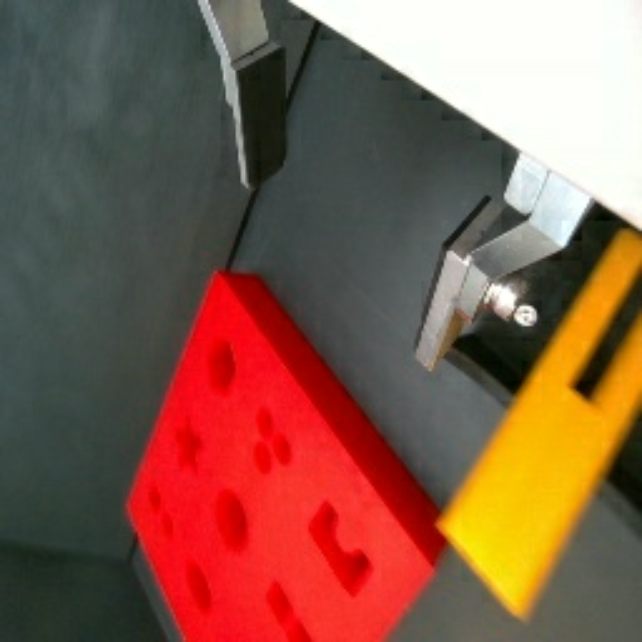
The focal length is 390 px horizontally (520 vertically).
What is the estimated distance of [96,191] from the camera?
0.336 m

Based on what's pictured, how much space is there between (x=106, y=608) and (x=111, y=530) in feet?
0.209

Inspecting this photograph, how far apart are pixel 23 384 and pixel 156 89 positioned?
0.846ft

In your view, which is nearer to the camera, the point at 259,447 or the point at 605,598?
the point at 605,598

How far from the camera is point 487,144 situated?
0.833 feet

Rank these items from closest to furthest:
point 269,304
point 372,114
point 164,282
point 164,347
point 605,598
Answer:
1. point 605,598
2. point 372,114
3. point 269,304
4. point 164,282
5. point 164,347

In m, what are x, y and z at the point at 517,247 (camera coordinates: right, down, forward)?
(0.050, -0.014, 0.095)

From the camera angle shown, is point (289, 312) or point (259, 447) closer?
point (259, 447)

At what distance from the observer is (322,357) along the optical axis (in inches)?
12.91

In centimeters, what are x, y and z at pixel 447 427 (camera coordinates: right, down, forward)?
(9.3, 5.4, 27.2)

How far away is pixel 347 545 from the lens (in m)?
0.261

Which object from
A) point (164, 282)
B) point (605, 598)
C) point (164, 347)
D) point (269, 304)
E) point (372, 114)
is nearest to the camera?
point (605, 598)

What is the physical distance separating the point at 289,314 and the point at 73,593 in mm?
366

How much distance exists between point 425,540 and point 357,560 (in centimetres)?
6.3

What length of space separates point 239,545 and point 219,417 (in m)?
0.082

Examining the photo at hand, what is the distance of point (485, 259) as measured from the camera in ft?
0.329

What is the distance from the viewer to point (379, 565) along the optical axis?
0.813 feet

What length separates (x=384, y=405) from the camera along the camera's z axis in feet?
0.976

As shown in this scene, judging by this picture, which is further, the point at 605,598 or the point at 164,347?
the point at 164,347

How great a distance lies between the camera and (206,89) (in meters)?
0.322

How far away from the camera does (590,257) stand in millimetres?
219

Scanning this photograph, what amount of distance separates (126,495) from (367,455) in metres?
0.329

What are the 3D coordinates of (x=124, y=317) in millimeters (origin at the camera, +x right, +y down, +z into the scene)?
(-184, -5, 380)
